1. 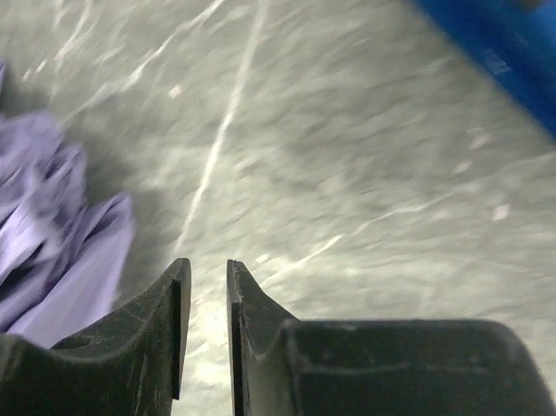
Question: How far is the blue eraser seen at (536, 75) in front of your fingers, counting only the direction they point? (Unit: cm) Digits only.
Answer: 8.5

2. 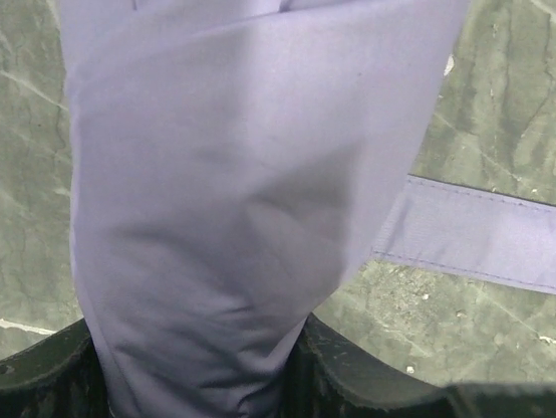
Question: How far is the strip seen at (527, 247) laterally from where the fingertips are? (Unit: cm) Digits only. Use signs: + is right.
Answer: 10.7

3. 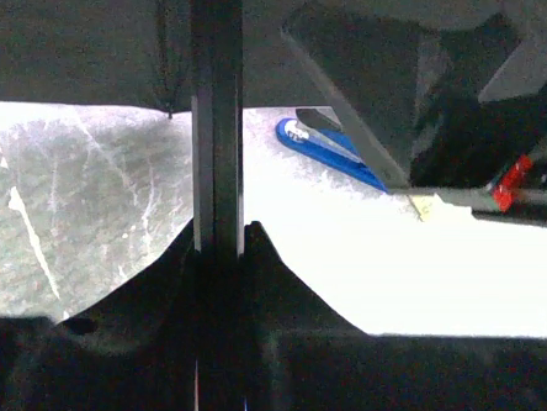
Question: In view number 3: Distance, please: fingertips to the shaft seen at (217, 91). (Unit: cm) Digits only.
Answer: 6.2

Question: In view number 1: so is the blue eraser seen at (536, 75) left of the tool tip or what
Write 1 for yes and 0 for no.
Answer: 0

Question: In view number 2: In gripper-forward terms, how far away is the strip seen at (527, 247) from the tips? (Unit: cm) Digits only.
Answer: 1.1

